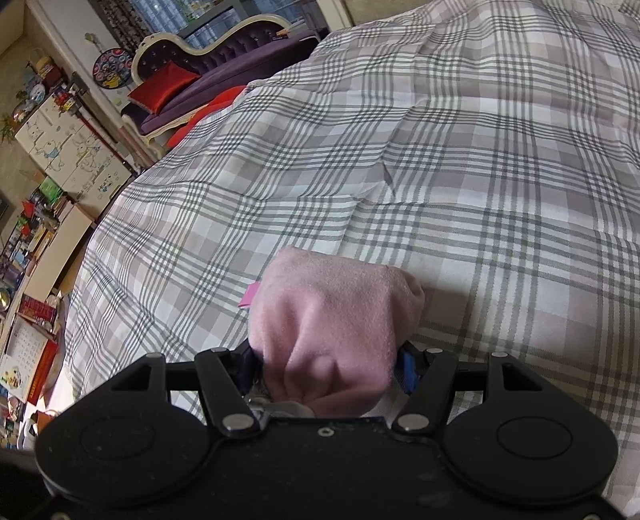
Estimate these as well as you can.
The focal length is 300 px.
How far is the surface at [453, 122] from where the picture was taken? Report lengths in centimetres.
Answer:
29.3
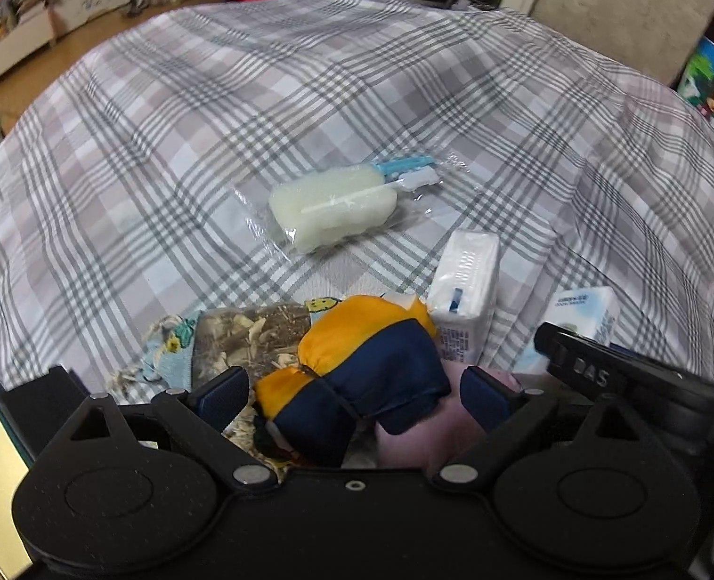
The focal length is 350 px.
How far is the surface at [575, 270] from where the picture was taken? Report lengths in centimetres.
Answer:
25.2
